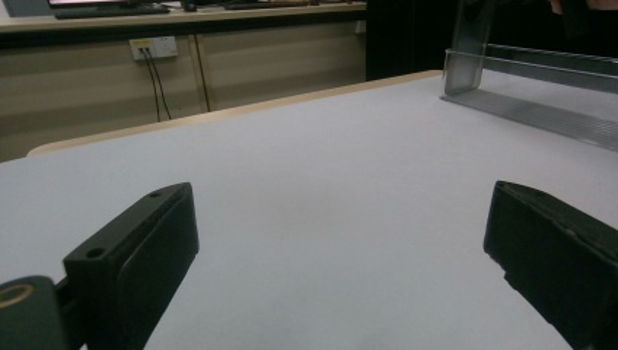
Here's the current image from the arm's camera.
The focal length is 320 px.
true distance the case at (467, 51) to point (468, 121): 134 millimetres.
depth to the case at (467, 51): 477 millimetres.
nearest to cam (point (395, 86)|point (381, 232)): Point (381, 232).
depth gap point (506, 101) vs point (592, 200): 213 millimetres.
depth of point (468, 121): 418 millimetres.
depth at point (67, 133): 1264 millimetres.
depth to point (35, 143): 1222 millimetres.
